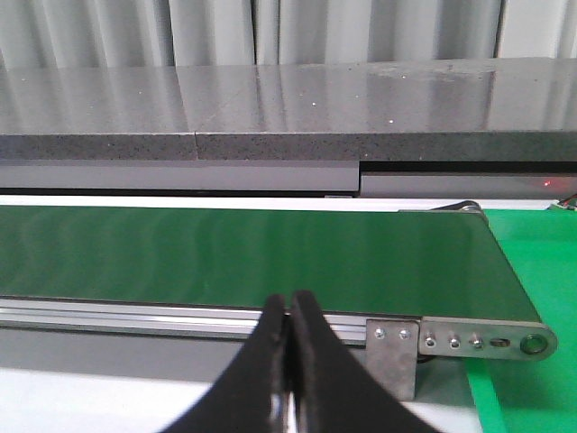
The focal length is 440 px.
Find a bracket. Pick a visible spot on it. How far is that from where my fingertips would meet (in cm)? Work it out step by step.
Where the fingertips would meet: pixel (297, 327), depth ≈ 11.7 cm
Bracket: pixel (391, 338), depth ≈ 29.2 cm
Forward = object depth - fingertip depth = 29.2 - 11.7 = 17.5 cm
Right of the fingertips ≈ 6.6 cm
Down from the fingertips ≈ 5.5 cm
Straight-line distance = sqrt(forward^2 + right^2 + down^2) = sqrt(17.5^2 + 6.6^2 + 5.5^2) = 19.5 cm
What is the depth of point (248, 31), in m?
1.08
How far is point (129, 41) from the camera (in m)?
1.11
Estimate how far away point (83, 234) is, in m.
0.41
